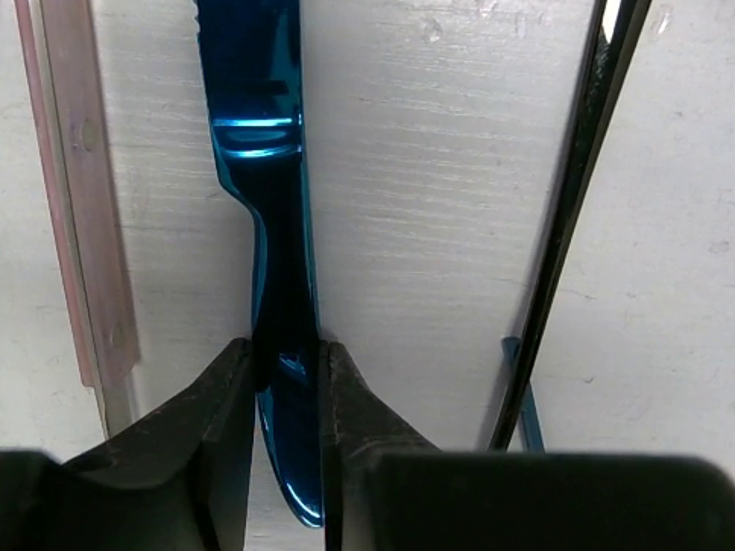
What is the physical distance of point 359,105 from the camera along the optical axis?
0.124 meters

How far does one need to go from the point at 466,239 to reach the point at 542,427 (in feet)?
0.202

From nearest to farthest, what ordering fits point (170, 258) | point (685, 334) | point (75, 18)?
point (75, 18) < point (170, 258) < point (685, 334)

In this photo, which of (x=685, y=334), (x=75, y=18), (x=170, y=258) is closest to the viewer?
(x=75, y=18)

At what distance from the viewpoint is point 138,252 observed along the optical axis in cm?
13.4

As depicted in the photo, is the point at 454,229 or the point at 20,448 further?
the point at 20,448

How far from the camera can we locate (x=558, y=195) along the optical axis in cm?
13.7

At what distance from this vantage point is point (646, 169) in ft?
0.447

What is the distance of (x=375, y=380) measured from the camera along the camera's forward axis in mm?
155

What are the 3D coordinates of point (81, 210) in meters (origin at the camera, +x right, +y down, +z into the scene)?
(-0.063, -0.014, 0.126)

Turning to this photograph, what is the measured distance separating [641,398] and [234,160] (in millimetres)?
122

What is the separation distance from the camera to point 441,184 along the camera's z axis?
13.3cm

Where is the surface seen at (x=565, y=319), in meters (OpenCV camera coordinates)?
(0.048, 0.011, 0.151)

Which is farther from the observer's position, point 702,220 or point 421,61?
point 702,220

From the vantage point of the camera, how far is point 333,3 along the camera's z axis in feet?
0.378

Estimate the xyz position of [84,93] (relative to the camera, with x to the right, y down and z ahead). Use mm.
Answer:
(-58, -37, 117)

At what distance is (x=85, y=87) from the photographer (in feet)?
0.382

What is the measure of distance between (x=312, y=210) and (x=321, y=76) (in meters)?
0.029

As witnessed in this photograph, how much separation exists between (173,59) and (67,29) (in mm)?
21

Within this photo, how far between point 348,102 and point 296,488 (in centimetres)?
9.7

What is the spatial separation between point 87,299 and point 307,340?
5.2cm

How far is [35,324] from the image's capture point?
13.9cm
